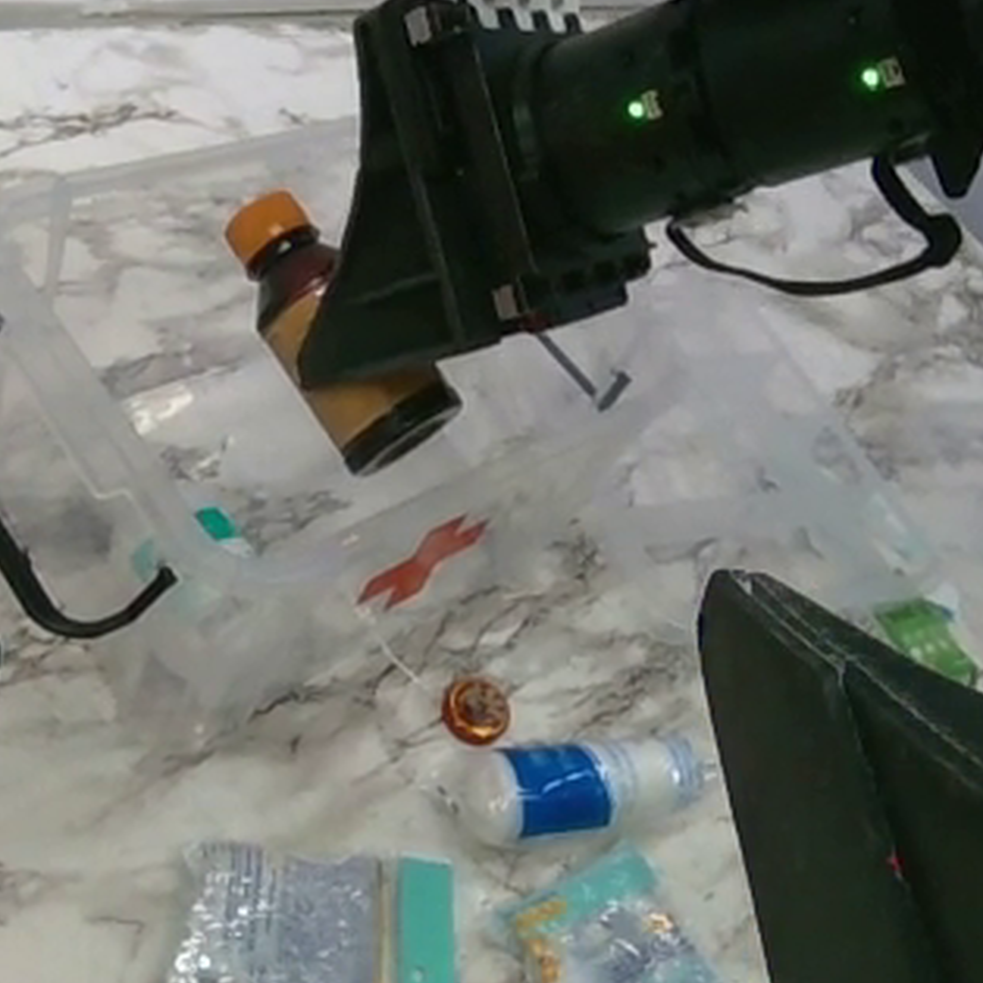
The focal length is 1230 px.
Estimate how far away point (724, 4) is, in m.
0.30
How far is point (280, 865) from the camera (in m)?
0.40
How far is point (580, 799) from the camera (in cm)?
42.7
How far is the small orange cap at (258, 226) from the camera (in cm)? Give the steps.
Physical size ≈ 2.7 cm
Edges: (230, 246), (294, 202)
Apparent size = √((294 − 230)² + (246 − 202)²) = 78 px
Distance = focal length × physical size ÷ apparent size = 1230 × 2.7 ÷ 78 = 42.6 cm
